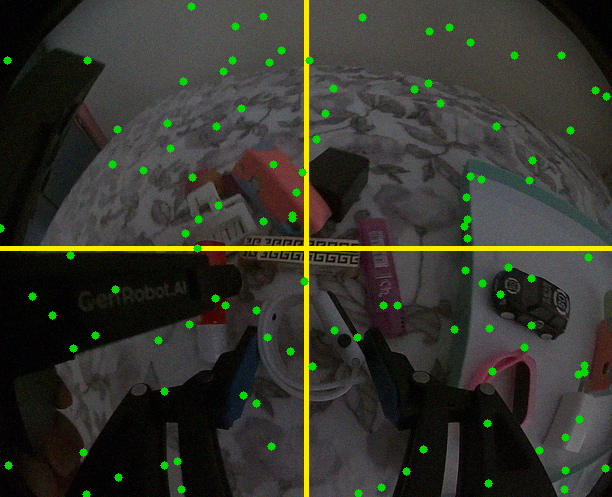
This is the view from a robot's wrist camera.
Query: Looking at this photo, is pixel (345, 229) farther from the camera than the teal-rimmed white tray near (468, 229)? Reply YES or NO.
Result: YES
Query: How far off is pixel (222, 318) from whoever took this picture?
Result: 132 millimetres
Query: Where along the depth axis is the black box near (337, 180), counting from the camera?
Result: 151 millimetres
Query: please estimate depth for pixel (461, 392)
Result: 65 millimetres
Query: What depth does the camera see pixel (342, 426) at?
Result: 112 millimetres
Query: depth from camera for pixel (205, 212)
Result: 141 millimetres
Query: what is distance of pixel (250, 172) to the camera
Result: 138 millimetres
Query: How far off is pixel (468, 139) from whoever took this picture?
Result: 192 millimetres
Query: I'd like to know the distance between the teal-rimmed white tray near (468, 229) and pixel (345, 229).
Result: 87 millimetres
